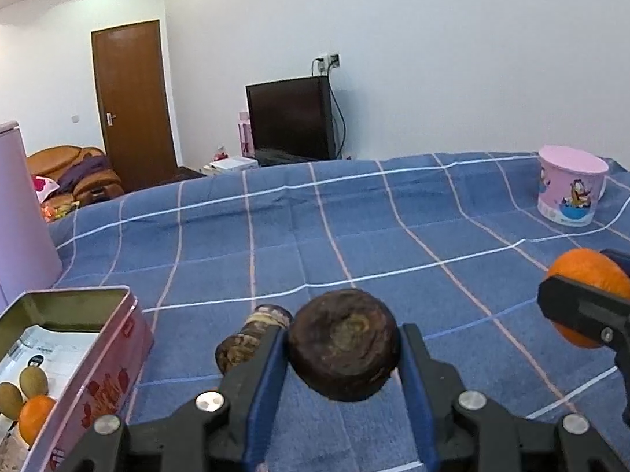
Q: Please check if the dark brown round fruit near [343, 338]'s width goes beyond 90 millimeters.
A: No
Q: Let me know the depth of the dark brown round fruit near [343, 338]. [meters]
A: 0.109 meters
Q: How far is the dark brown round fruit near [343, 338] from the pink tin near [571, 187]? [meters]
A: 0.401 meters
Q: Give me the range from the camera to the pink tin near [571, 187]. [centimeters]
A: 37.1 centimeters
